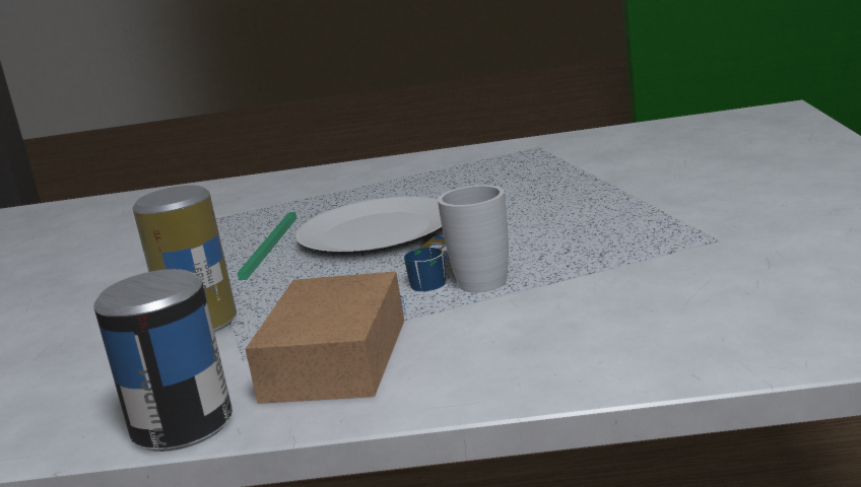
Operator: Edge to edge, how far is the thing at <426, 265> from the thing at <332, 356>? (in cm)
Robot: 6.2 cm
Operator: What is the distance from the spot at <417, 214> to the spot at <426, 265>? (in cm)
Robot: 22.1 cm
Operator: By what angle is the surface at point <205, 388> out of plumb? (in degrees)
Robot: 0°
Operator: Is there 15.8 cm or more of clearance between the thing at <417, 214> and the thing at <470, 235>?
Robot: no
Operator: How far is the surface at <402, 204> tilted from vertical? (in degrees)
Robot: 70°
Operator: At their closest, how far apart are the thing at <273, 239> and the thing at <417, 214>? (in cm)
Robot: 2.6 cm
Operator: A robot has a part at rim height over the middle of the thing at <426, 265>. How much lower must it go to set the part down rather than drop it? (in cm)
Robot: 2.5 cm
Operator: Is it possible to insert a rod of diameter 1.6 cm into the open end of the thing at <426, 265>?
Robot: yes
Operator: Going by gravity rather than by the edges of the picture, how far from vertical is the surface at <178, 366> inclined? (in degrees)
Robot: 0°
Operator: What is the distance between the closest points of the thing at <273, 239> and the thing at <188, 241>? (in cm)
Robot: 6.8 cm
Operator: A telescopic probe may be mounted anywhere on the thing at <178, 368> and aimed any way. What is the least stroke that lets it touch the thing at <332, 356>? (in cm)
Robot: 1.8 cm
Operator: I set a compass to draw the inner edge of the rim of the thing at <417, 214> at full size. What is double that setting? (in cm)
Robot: 16.5 cm
